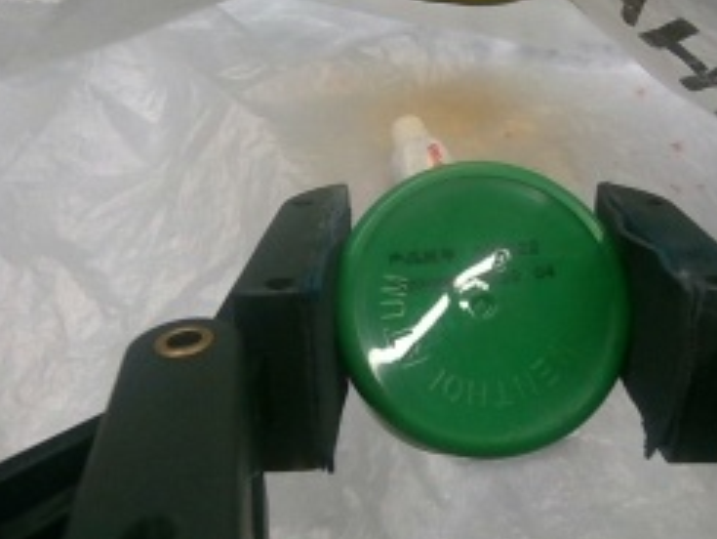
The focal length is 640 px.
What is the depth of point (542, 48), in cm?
31.0
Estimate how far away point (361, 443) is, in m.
0.174
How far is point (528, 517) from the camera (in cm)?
16.6
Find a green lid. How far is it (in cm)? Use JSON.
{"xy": [484, 303], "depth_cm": 9.0}
